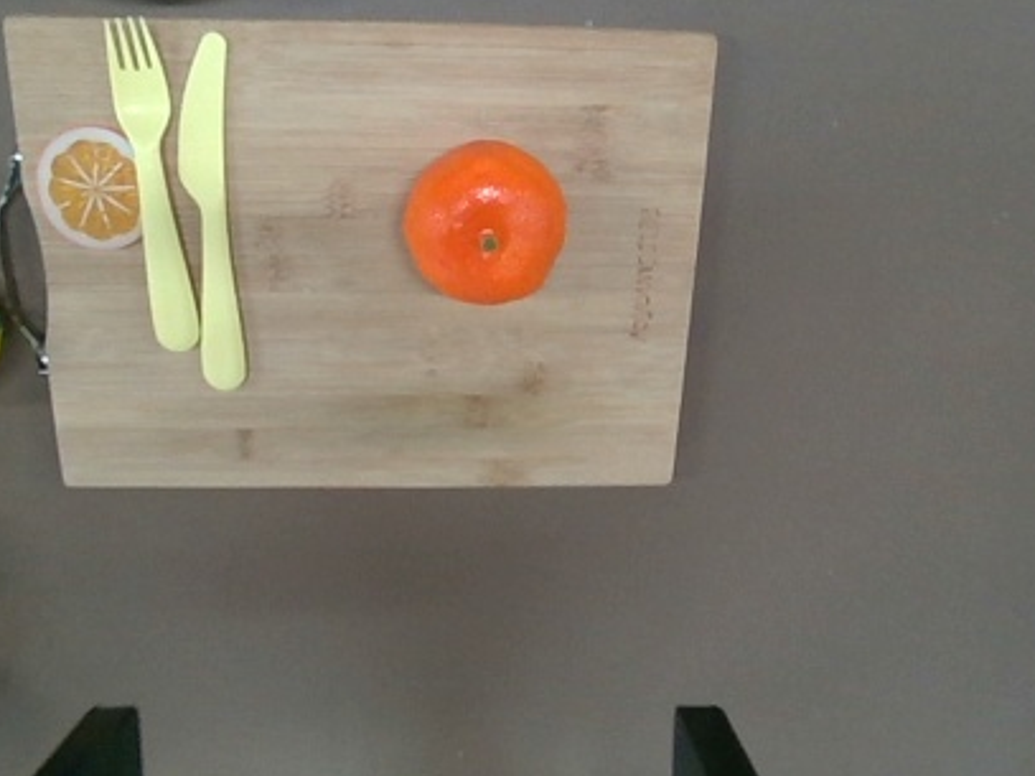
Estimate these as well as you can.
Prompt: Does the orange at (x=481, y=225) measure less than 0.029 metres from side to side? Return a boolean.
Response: False

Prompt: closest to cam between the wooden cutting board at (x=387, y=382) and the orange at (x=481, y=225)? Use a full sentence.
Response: In this photo, of the wooden cutting board at (x=387, y=382) and the orange at (x=481, y=225), the one closer to the camera is the orange.

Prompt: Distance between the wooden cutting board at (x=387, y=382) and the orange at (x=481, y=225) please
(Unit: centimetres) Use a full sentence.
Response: The straight-line distance between the wooden cutting board at (x=387, y=382) and the orange at (x=481, y=225) is 11.8 centimetres.

